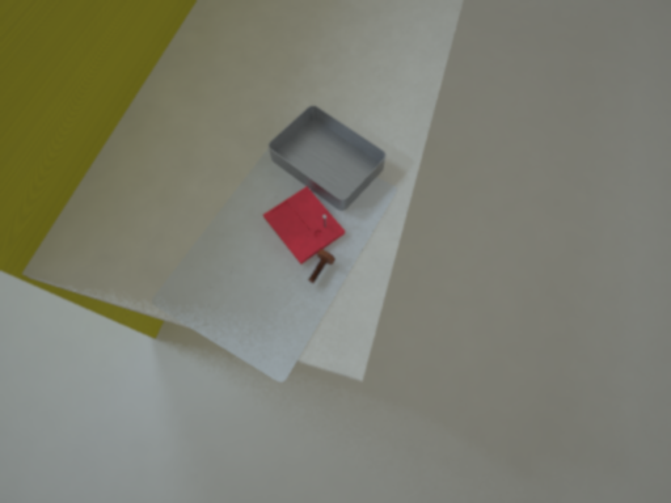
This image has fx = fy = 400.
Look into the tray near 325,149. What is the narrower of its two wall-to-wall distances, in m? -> 0.157
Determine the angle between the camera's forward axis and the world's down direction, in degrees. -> 23
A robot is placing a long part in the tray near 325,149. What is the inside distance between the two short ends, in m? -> 0.223
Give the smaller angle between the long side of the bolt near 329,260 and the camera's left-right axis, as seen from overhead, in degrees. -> 60
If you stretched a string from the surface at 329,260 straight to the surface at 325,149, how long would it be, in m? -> 0.295
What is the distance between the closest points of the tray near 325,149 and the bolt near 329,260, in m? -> 0.113
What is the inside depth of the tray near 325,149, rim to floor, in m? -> 0.047
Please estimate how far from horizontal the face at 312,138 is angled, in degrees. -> 0
